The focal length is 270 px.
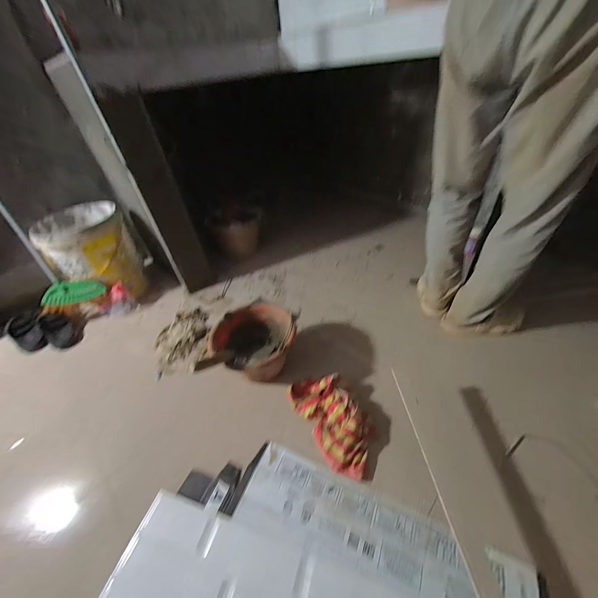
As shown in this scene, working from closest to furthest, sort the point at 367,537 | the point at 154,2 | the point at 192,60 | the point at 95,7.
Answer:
the point at 367,537
the point at 95,7
the point at 154,2
the point at 192,60

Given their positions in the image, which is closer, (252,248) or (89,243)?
(89,243)

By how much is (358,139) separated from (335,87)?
0.25 meters

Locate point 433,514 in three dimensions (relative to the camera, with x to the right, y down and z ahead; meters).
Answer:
(0.279, 0.449, 0.556)

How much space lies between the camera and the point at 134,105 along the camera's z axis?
0.79 meters

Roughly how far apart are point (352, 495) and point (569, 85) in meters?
0.89

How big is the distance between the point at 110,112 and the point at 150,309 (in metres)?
0.70

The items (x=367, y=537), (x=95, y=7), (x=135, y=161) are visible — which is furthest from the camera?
(x=95, y=7)

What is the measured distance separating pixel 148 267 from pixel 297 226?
750mm

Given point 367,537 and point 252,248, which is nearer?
point 367,537

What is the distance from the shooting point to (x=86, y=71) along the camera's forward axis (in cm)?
71.4

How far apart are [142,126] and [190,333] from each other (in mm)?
682

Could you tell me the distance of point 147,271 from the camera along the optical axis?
1.21 m

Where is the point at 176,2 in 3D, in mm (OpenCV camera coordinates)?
(-506, -1218, 1101)

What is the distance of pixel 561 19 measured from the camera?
410 mm

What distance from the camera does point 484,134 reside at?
610 millimetres

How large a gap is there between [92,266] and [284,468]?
0.95 metres

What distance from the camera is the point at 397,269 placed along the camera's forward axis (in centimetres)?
117.5

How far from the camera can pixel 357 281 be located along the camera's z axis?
3.710 feet

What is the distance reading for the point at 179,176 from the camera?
3.285 ft

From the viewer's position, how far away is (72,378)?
1.00m

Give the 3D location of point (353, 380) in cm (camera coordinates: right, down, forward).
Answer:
(16.4, 24.6, 80.5)

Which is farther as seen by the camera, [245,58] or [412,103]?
[245,58]
